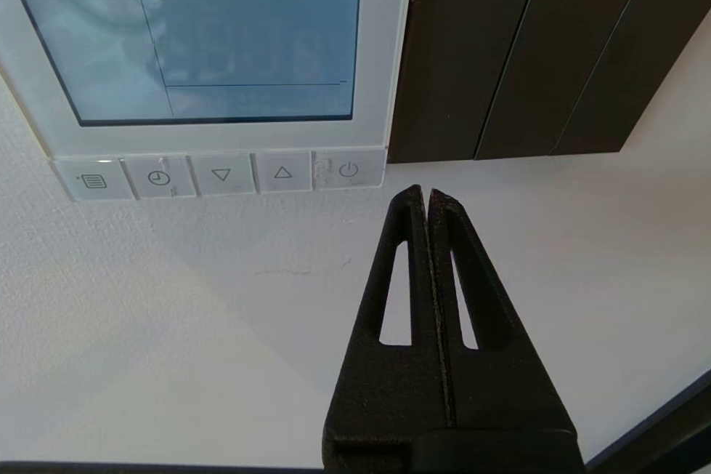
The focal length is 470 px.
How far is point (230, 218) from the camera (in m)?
0.159
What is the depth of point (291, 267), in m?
0.183
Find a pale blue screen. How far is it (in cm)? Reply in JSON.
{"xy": [198, 45], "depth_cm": 9.7}
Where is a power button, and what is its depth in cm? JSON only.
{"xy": [349, 169], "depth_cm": 12.8}
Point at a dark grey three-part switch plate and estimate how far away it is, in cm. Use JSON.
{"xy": [539, 45], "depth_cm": 11.7}
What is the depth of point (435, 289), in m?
0.097
